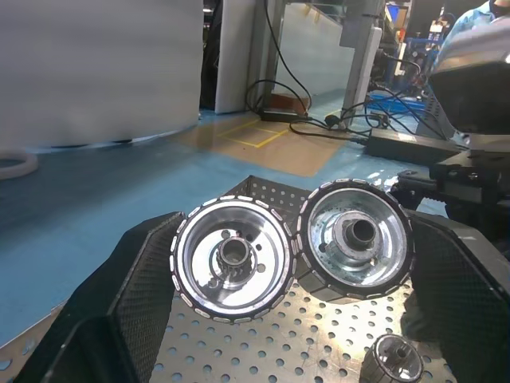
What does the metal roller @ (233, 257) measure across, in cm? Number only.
3.4
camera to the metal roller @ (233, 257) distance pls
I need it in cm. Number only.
8.9
